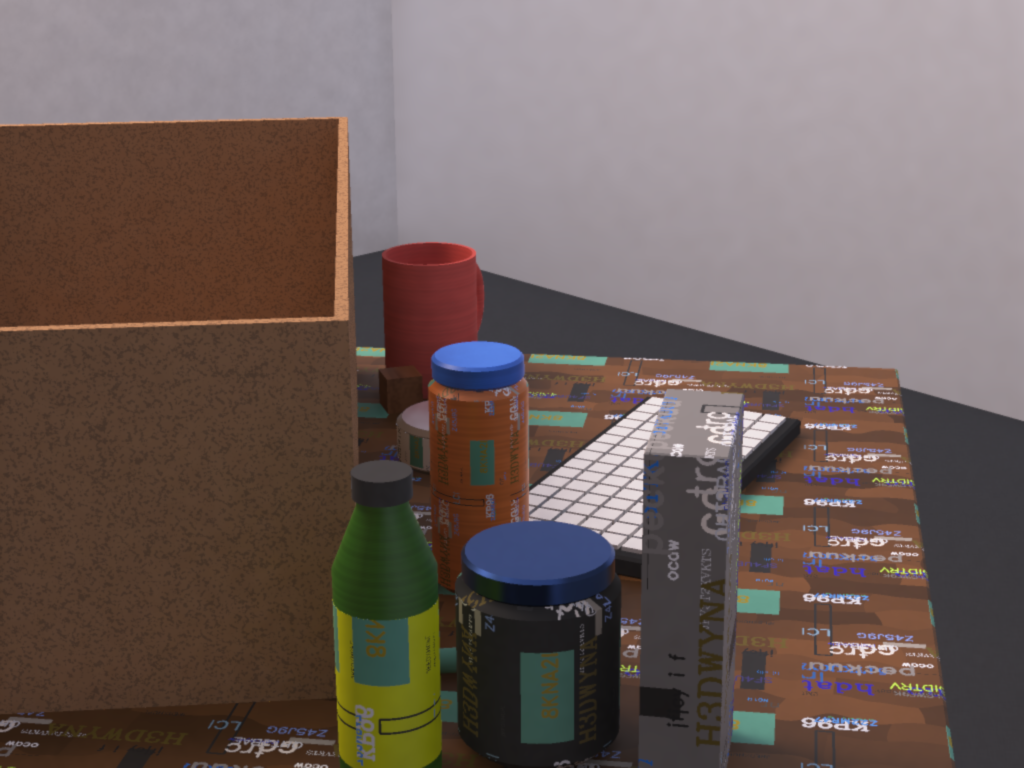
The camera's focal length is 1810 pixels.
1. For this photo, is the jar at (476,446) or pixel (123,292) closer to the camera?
the jar at (476,446)
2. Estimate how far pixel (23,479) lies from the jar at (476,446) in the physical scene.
about 27.5 centimeters
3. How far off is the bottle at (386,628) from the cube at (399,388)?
about 59.1 centimeters
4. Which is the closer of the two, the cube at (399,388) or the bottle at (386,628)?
the bottle
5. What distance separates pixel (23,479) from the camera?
about 95.4 centimeters
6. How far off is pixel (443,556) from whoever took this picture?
about 112.9 centimeters
